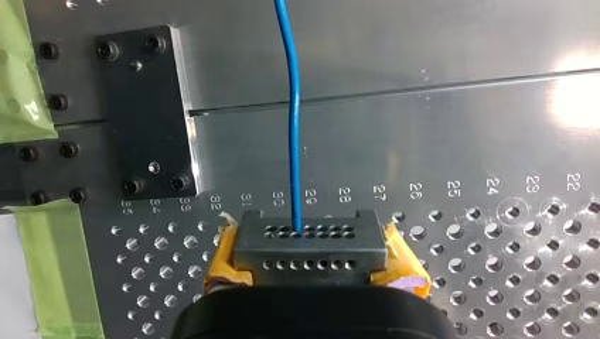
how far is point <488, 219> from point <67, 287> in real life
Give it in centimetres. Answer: 27.6 centimetres
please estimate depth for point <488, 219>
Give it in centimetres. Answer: 23.6 centimetres
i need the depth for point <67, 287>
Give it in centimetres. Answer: 29.5 centimetres
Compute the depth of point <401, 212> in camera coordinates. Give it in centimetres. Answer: 24.5 centimetres
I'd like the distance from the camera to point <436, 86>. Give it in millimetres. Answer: 226 millimetres
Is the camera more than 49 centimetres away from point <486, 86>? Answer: No
